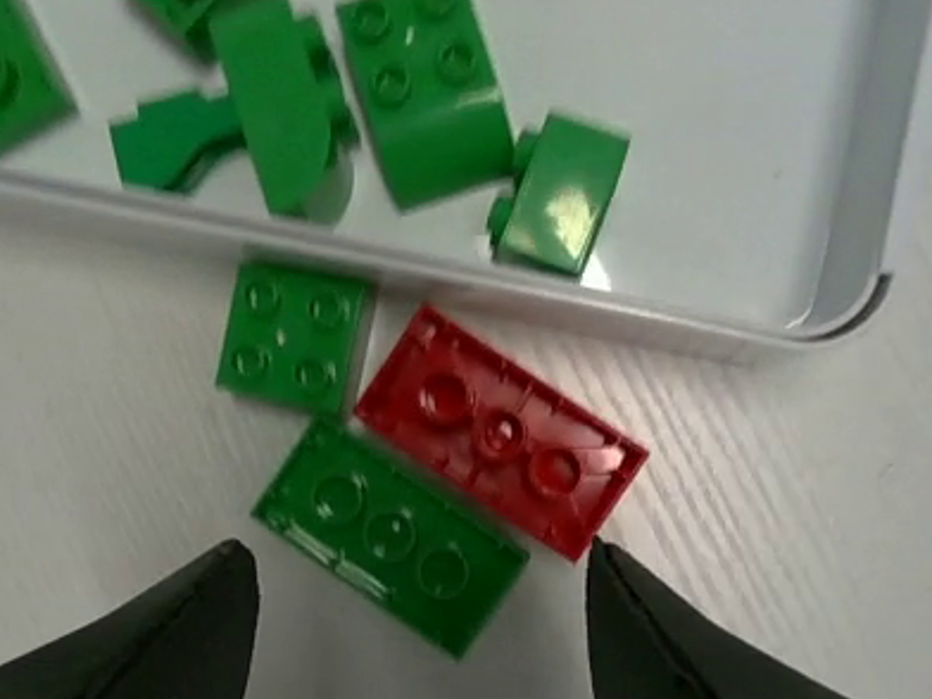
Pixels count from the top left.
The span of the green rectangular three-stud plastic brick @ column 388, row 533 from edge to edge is 1.2 inches.
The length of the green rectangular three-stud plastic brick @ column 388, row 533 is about 2.5 inches.
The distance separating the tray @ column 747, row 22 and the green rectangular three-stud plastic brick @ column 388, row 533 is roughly 6.1 inches.
